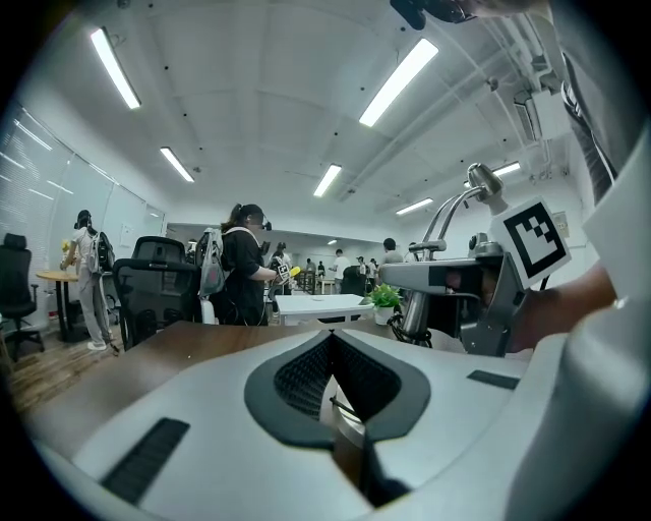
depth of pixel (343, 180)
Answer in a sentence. Pixel (343, 180) is at a depth of 387.3 centimetres.
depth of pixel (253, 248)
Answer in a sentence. Pixel (253, 248) is at a depth of 93.9 centimetres.
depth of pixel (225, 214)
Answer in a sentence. Pixel (225, 214) is at a depth of 365.0 centimetres.
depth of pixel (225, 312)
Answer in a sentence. Pixel (225, 312) is at a depth of 88.7 centimetres.
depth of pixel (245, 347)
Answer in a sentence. Pixel (245, 347) is at a depth of 46.3 centimetres.
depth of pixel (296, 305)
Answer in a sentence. Pixel (296, 305) is at a depth of 113.0 centimetres.
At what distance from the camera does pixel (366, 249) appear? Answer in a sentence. Pixel (366, 249) is at a depth of 554.2 centimetres.
